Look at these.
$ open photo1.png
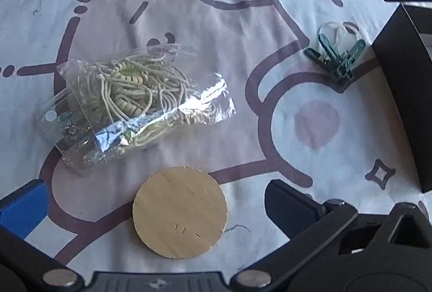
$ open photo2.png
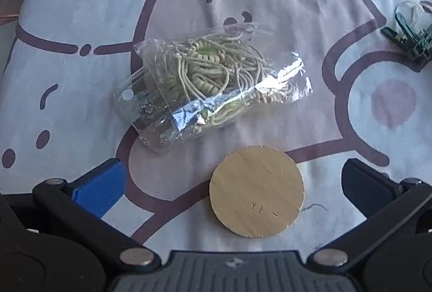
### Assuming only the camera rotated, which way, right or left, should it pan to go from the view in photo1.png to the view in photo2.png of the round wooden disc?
left

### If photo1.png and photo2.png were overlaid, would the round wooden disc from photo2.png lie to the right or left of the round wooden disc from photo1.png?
right

